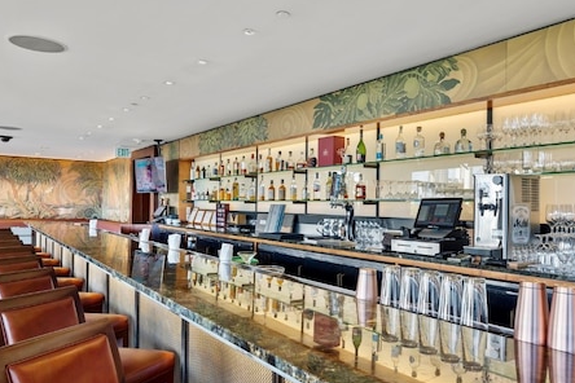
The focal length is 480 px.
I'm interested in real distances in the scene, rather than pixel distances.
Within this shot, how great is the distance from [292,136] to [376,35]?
281cm

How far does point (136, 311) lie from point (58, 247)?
410 centimetres

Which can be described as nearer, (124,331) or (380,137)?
(124,331)

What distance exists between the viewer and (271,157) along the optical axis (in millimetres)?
7482

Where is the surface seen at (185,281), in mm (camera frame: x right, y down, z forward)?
(-450, 403, 2156)

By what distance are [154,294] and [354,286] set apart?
2.88 metres

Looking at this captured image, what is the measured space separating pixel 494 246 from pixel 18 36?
4.26 metres

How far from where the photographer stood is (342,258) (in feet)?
14.9

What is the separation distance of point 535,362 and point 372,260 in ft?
10.2

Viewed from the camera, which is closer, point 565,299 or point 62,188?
point 565,299

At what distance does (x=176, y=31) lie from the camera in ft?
12.9

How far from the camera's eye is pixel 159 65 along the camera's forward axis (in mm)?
4888

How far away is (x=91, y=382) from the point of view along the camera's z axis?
133cm

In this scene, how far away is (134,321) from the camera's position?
2952 millimetres

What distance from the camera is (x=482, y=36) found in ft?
12.3

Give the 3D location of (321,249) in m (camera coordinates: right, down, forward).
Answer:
(0.36, 0.59, 4.84)

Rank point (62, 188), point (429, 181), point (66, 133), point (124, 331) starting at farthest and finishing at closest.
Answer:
point (62, 188)
point (66, 133)
point (429, 181)
point (124, 331)

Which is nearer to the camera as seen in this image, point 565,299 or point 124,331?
point 565,299

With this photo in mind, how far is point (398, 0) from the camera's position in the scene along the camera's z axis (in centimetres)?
318

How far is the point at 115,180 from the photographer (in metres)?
14.4

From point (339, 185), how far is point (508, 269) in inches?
115

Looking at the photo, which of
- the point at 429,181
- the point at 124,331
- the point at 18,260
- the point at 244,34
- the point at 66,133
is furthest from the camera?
the point at 66,133

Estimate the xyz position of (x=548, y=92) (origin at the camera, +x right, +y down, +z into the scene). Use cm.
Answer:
(215, -82, 379)
